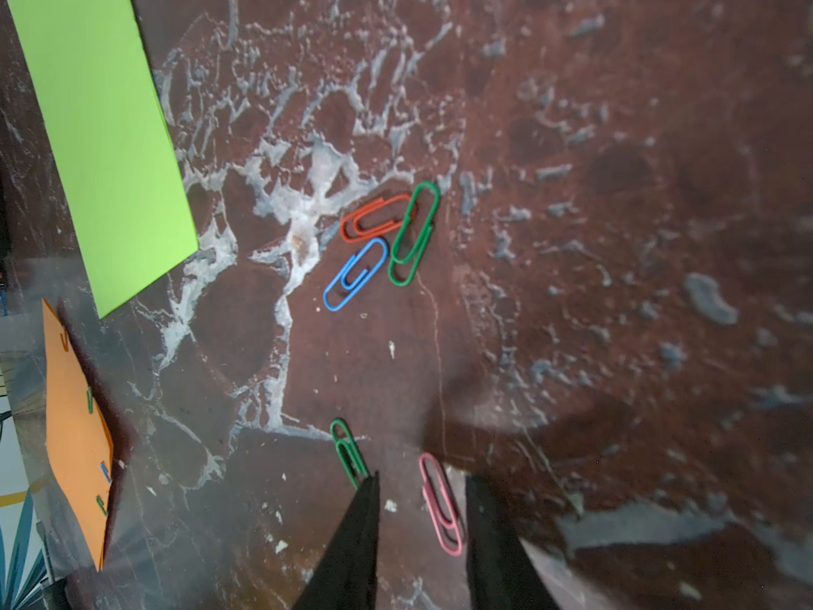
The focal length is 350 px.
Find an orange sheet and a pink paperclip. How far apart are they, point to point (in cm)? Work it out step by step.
Orange sheet: pixel (77, 421), depth ≈ 30.2 cm
Pink paperclip: pixel (441, 502), depth ≈ 10.5 cm
Gap in the image plane ≈ 30.4 cm
Depth gap = 30.2 - 10.5 = 19.7 cm
Distance = √(gap in the image plane² + depth gap²) = √(30.4² + 19.7²) = 36.2 cm
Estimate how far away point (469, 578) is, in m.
0.098
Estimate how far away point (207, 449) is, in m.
0.183
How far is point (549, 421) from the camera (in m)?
0.084
